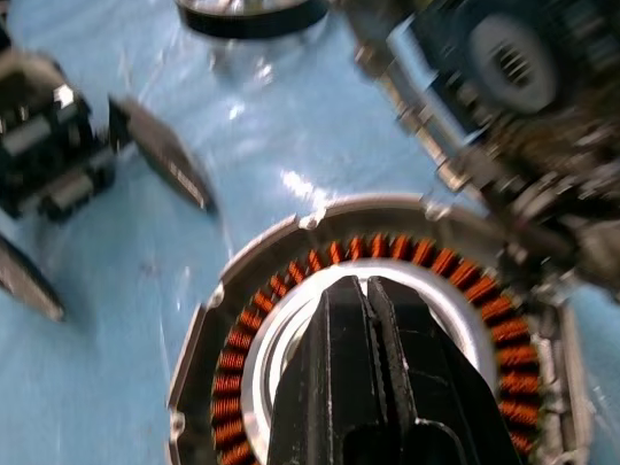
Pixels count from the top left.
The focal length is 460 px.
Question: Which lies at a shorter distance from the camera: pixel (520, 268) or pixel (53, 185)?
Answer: pixel (520, 268)

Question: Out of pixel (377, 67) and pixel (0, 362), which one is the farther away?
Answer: pixel (0, 362)

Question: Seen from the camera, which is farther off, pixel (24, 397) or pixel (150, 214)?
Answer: pixel (150, 214)

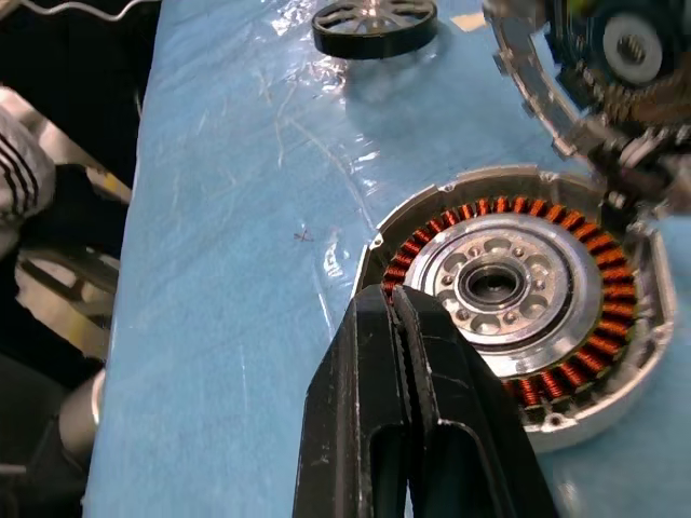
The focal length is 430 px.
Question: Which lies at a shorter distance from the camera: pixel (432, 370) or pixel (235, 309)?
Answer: pixel (432, 370)

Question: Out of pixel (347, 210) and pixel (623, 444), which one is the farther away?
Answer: pixel (347, 210)

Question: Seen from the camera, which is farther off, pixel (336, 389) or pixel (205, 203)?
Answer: pixel (205, 203)

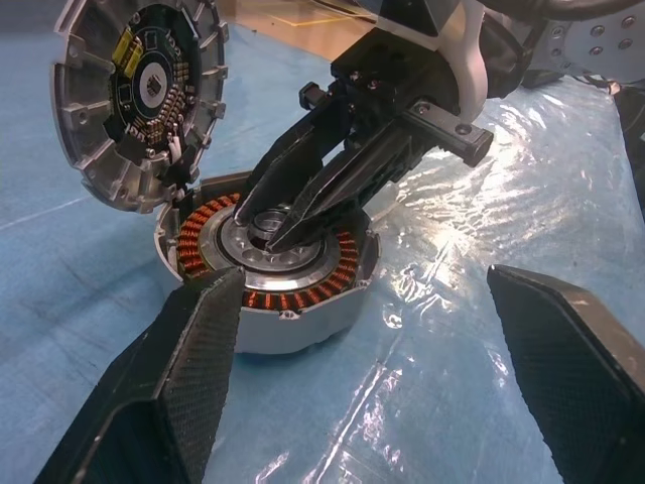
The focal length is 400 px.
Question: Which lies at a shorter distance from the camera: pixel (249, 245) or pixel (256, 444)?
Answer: pixel (256, 444)

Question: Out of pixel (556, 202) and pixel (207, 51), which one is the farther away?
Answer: pixel (556, 202)

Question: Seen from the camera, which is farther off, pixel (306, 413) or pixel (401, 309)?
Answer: pixel (401, 309)

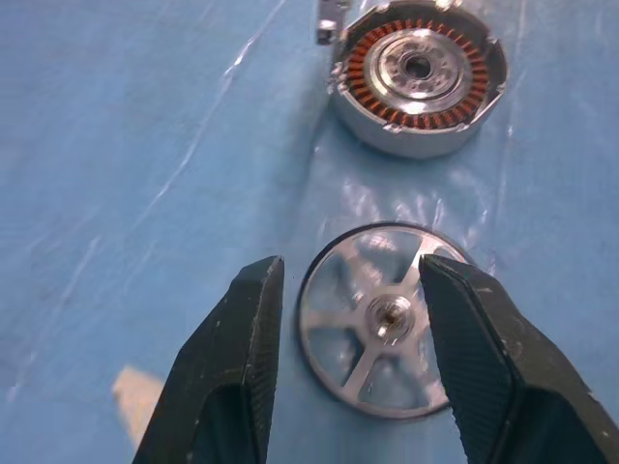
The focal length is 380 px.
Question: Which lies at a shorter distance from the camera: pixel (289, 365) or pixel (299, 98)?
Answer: pixel (289, 365)

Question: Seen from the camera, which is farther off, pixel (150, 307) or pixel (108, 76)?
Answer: pixel (108, 76)

